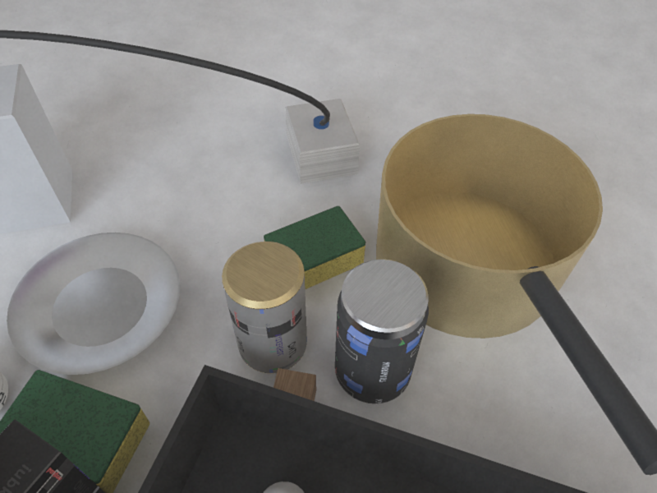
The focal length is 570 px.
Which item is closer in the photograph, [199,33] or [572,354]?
[572,354]

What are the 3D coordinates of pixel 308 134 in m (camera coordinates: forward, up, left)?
(0.664, 0.130, 0.023)

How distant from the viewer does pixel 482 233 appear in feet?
2.09

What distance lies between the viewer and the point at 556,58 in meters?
0.85

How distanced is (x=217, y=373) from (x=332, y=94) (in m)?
0.47

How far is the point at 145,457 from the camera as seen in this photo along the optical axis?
489 mm

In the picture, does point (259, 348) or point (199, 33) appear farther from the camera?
point (199, 33)

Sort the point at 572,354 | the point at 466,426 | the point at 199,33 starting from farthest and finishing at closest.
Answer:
the point at 199,33 → the point at 466,426 → the point at 572,354

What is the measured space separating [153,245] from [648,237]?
543 mm

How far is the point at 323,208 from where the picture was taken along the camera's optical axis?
2.175 feet

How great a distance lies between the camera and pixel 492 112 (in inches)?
30.34

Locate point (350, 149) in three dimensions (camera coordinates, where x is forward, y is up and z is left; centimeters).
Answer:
(65.9, 11.1, -2.5)

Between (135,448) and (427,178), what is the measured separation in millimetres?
403

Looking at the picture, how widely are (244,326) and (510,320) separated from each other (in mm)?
247

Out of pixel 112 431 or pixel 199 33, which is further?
pixel 199 33

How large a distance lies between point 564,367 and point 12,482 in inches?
18.02

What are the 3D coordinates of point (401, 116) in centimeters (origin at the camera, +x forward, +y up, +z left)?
(76.4, 17.3, -9.7)

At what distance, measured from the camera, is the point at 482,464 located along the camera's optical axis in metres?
0.41

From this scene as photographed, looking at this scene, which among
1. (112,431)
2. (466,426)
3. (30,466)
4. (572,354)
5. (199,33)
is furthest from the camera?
(199,33)

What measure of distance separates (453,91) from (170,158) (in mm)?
394

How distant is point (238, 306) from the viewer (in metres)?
0.45

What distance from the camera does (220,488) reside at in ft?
1.54

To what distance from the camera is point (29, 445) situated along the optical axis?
320 millimetres
